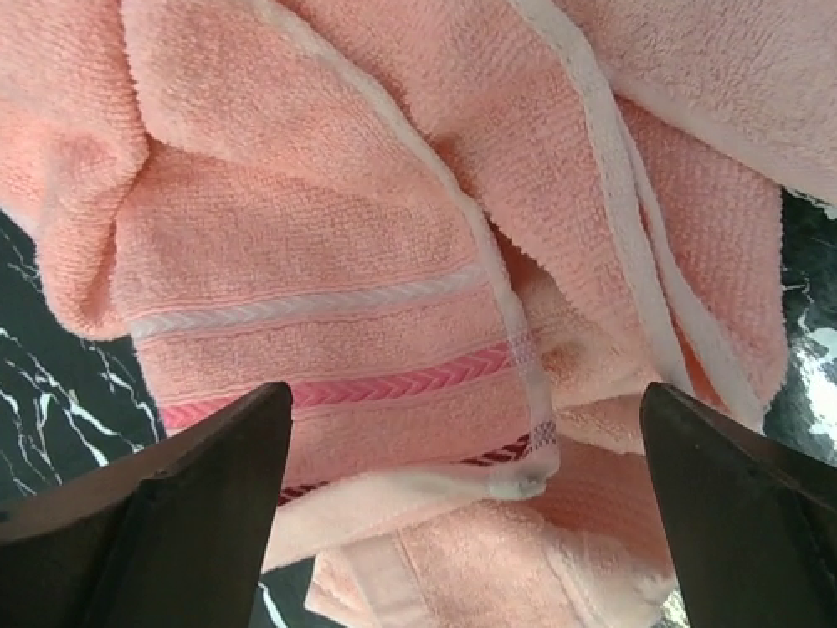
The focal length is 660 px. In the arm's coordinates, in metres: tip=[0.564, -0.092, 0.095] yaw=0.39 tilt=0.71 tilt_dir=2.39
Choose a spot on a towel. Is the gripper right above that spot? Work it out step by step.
Towel: pixel (441, 168)
Spot straight below the gripper: (503, 360)
Offset right in the picture ≈ -0.018 m
Offset up in the picture ≈ 0.051 m
Picture right, in the arm's axes = (cos(yaw), sin(yaw)) = (cos(0.39), sin(0.39)) = (0.925, 0.380)
Picture up, in the arm's axes = (-sin(yaw), cos(yaw)) = (-0.380, 0.925)
Move = offset right * picture right + offset up * picture up = -0.018 * (0.925, 0.380) + 0.051 * (-0.380, 0.925) = (-0.036, 0.040) m
Target = tip + move = (0.564, -0.092) + (-0.036, 0.040) = (0.528, -0.052) m
Distance to move = sqrt((-0.036)^2 + 0.040^2) = 0.054 m
Lined up (within 0.02 m)? 0.054 >= 0.02, so no
